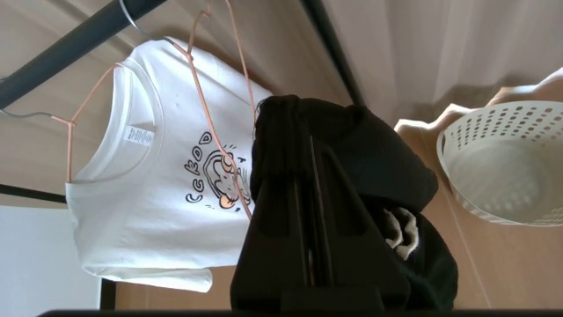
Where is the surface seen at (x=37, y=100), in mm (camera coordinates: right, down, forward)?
(-581, -145, 685)

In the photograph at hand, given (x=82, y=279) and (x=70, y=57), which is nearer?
(x=70, y=57)

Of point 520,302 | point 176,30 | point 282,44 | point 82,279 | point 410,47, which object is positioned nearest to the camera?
point 176,30

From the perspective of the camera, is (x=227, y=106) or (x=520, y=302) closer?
(x=227, y=106)

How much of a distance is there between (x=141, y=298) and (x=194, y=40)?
1659 mm

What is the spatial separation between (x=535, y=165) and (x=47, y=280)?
2.343 meters

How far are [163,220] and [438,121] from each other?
1210 millimetres

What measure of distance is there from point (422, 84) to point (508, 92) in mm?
445

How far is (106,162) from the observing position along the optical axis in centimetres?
45.9

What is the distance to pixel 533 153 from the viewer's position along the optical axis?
3.520 ft

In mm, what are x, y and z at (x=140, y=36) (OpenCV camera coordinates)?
(-274, -244, 561)

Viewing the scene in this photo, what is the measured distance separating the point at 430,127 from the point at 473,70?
1.221 feet

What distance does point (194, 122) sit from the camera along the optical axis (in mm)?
609

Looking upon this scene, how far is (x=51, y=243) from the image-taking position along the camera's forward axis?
61.21 inches

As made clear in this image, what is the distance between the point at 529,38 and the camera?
2.749ft

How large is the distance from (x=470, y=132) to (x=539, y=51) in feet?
1.034

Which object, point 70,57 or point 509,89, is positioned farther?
point 509,89

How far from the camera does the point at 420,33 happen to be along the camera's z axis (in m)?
0.756

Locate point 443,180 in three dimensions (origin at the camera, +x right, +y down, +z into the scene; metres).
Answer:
(0.684, 0.082, 1.207)

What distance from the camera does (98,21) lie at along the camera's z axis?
0.259 m

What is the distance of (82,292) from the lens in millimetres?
1683

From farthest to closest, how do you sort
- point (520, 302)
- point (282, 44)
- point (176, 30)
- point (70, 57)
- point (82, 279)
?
point (82, 279), point (520, 302), point (282, 44), point (176, 30), point (70, 57)

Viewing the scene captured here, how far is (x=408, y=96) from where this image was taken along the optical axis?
1111mm
